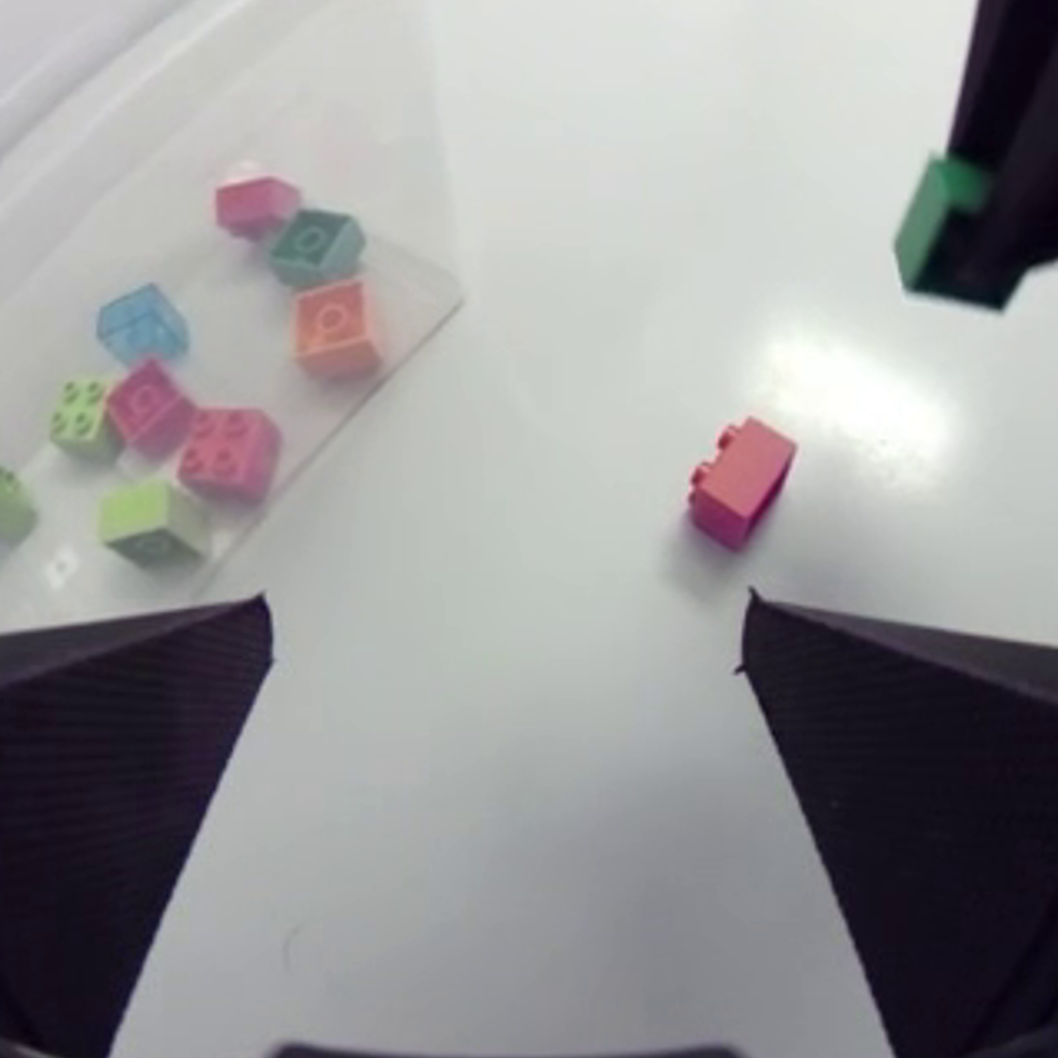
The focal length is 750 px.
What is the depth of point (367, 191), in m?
0.229
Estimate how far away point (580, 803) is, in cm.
21.5
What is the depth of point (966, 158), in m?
0.157
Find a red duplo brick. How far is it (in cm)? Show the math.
Position in the image: (740, 480)
Edge pixels: (703, 533), (771, 426)
Span in pixels = √((771 - 703)² + (533 - 426)²) = 127 px
Physical span ≈ 4.1 cm
Distance = focal length × physical span / span in pixels = 750 × 4.1 / 127 = 24.2 cm
